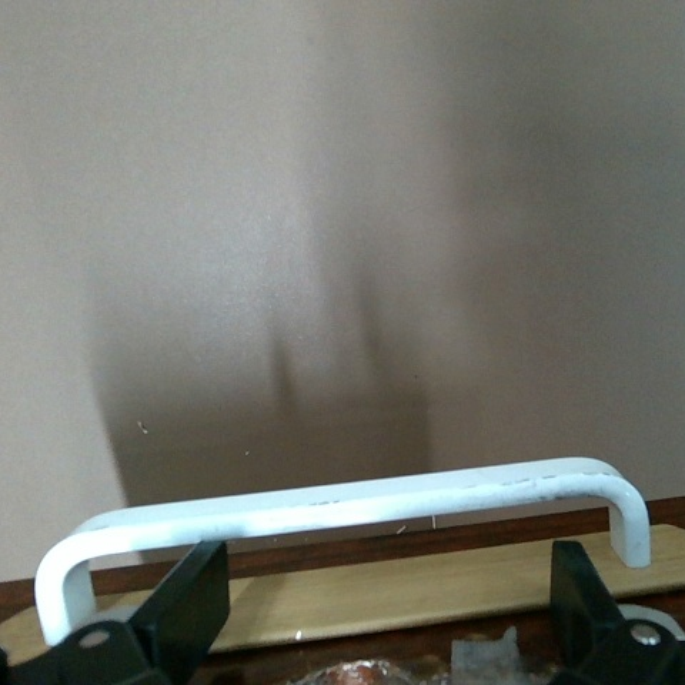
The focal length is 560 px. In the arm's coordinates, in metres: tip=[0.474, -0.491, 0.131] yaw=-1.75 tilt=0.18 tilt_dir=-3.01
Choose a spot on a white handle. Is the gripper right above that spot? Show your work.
White handle: pixel (66, 600)
Spot straight below the gripper: (393, 398)
Offset right in the picture ~ -0.085 m
Offset up in the picture ~ 0.004 m
Picture right, in the arm's axes = (cos(yaw), sin(yaw)) = (cos(-1.75), sin(-1.75)) = (-0.178, -0.984)
Picture up, in the arm's axes = (-sin(yaw), cos(yaw)) = (0.984, -0.178)
Move = offset right * picture right + offset up * picture up = -0.085 * (-0.178, -0.984) + 0.004 * (0.984, -0.178) = (0.019, 0.083) m
New position = tip + move = (0.474, -0.491) + (0.019, 0.083) = (0.493, -0.408) m
Distance to move = sqrt(0.019**2 + 0.083**2) = 0.085 m
Lined up (within 0.02 m)? 0.085 >= 0.02, so no
